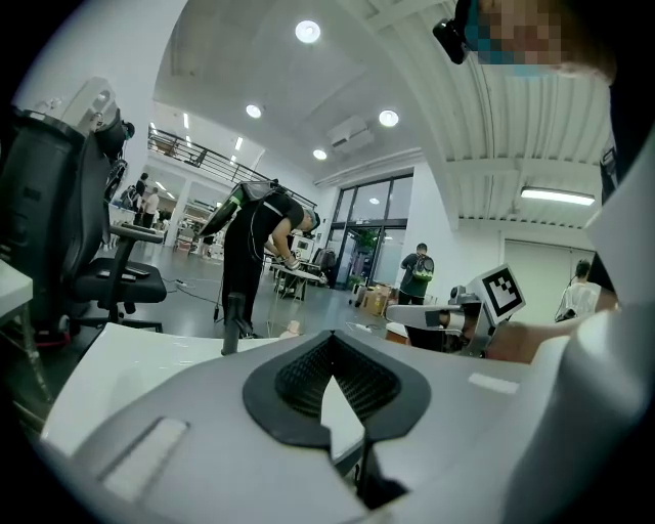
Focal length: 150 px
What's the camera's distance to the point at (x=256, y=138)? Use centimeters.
Depth: 491.7 centimeters.
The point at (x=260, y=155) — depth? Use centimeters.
Depth: 560.1 centimeters.
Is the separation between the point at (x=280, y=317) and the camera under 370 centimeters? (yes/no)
Yes
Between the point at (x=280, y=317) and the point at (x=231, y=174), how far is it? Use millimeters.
My estimate is 5749 millimeters.
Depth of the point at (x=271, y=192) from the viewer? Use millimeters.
The depth is 1071 millimeters.
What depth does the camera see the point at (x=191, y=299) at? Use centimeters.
Looks like 136.8 centimeters.
